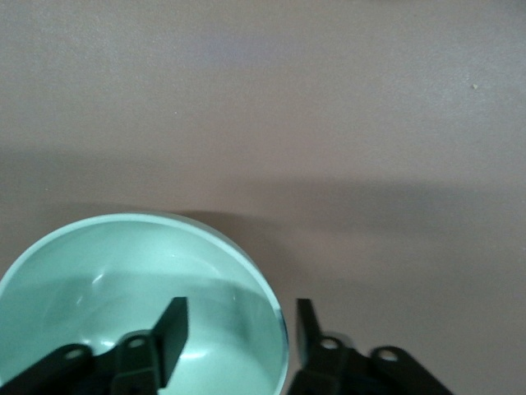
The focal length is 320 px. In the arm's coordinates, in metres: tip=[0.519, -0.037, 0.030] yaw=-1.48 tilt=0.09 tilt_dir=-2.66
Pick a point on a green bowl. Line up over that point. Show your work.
Green bowl: pixel (95, 281)
Going straight down, the gripper lands at: (244, 295)
Error right in the image ≈ -0.086 m
Error up in the image ≈ 0.009 m
Image right, in the arm's axes = (cos(yaw), sin(yaw)) = (cos(-1.48), sin(-1.48)) = (0.091, -0.996)
Image up, in the arm's axes = (-sin(yaw), cos(yaw)) = (0.996, 0.091)
Move = error right × image right + error up × image up = -0.086 × (0.091, -0.996) + 0.009 × (0.996, 0.091) = (0.001, 0.086) m
New position = tip + move = (0.519, -0.037) + (0.001, 0.086) = (0.520, 0.049) m
Length of the move = √(0.001² + 0.086²) = 0.086 m
Already lined up (within 0.02 m)? 0.086 ≥ 0.02, so no
